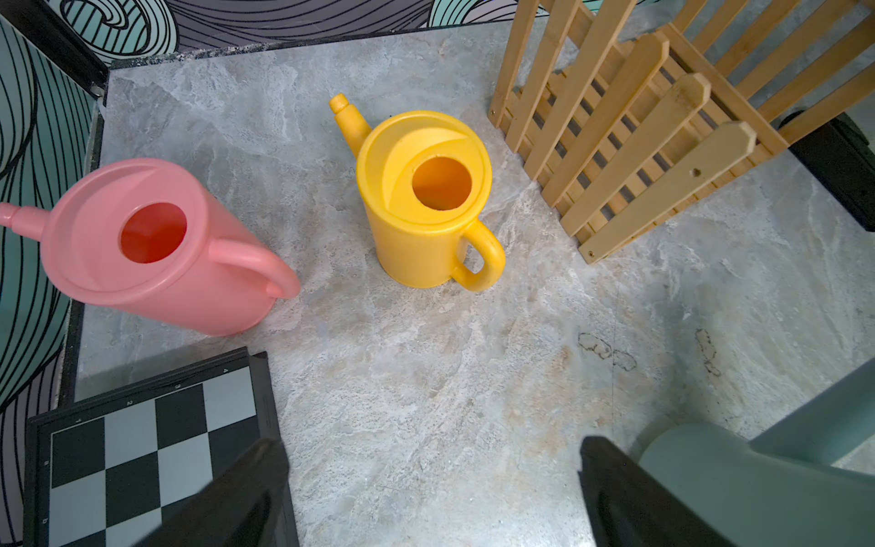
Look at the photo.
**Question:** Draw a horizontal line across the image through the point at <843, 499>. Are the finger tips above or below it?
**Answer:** Above.

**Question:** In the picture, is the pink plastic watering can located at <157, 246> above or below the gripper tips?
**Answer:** Above.

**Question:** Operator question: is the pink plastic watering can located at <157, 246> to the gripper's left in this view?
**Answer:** Yes.

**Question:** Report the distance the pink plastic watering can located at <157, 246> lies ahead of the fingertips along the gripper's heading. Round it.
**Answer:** 14 centimetres.

